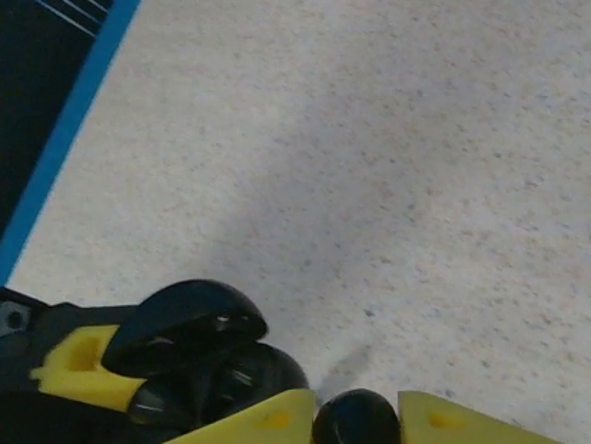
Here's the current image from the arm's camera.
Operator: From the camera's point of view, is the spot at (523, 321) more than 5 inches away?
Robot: Yes
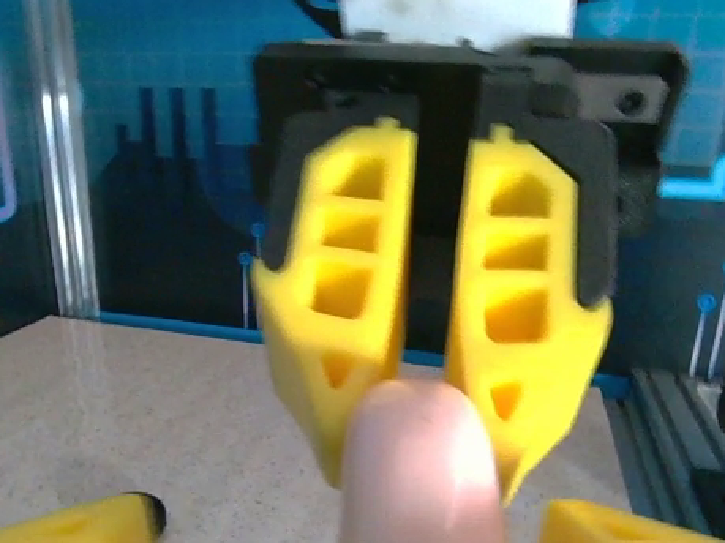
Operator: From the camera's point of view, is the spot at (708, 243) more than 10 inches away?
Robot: Yes
